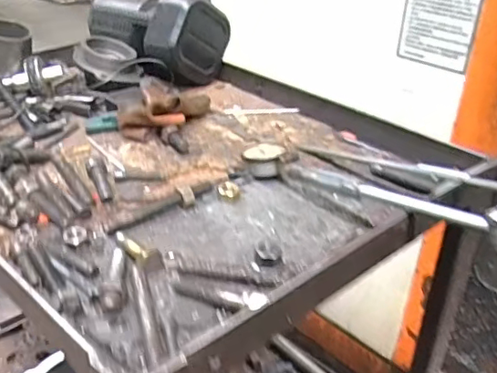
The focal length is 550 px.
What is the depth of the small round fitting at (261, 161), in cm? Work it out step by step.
Edges: (241, 154), (285, 153)
Real size ≈ 5.3 cm
Apparent size = √((285 − 241)² + (154 − 153)²) = 44 px
Distance = focal length × real size ÷ apparent size = 550 × 5.3 ÷ 44 = 66.2 cm
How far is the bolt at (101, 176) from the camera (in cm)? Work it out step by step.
Edges: (93, 156), (105, 202)
Real size ≈ 5.5 cm
Apparent size = √((105 − 93)² + (202 − 156)²) = 48 px
Distance = focal length × real size ÷ apparent size = 550 × 5.5 ÷ 48 = 63.0 cm
